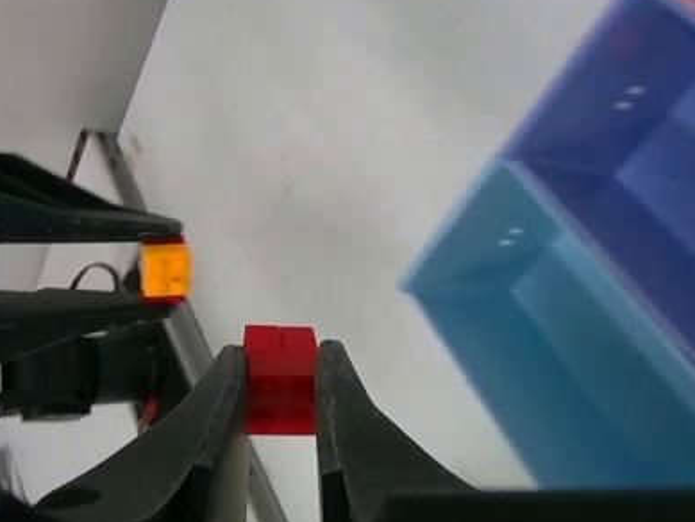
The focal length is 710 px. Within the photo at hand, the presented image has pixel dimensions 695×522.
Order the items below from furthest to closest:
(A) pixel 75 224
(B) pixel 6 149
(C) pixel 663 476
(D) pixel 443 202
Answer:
(B) pixel 6 149
(D) pixel 443 202
(C) pixel 663 476
(A) pixel 75 224

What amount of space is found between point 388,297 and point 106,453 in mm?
454

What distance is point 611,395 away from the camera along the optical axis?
0.309m

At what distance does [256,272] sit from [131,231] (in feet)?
0.927

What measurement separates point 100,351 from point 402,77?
0.348 meters

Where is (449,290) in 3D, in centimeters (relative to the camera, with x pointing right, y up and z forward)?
(4.5, -1.3, 32.0)

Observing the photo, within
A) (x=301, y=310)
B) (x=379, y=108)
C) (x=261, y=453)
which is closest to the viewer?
(x=379, y=108)

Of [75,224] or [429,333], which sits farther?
[429,333]

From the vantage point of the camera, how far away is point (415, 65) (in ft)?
1.342

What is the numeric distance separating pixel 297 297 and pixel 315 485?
126 mm

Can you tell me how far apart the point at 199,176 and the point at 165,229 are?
0.356 m

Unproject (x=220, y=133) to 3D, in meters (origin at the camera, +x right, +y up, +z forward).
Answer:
(-0.104, 0.105, 0.576)

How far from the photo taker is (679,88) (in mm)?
283

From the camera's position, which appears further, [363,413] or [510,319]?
[510,319]

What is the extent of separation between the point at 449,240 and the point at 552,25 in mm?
127

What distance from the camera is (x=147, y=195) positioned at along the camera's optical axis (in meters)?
0.679

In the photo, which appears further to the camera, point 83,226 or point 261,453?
point 261,453

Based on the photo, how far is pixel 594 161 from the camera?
0.295 m

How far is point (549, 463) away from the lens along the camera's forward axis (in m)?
0.265

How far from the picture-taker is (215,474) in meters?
0.083

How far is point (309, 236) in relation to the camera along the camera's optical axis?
1.574ft

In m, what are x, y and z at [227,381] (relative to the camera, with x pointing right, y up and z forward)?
(-0.020, -0.020, 0.116)

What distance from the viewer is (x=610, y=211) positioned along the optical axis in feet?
0.921
